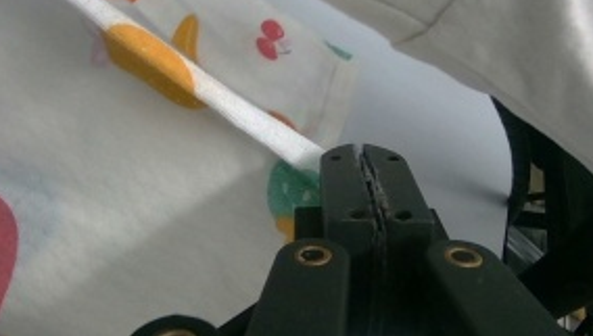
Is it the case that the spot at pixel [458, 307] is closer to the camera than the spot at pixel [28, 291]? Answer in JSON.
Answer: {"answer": true}
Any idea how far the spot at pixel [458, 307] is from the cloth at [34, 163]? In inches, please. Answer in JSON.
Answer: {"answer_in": 5.6}
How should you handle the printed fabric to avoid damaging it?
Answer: Grip it gently and don't yank it.
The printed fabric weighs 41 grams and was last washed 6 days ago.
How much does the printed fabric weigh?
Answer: 41 grams
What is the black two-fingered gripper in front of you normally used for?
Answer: It is used for grasping and holding objects.
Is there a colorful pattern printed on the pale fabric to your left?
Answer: Yes, it has a colorful print.
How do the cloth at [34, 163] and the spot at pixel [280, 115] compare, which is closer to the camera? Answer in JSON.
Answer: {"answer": "cloth at [34, 163]"}
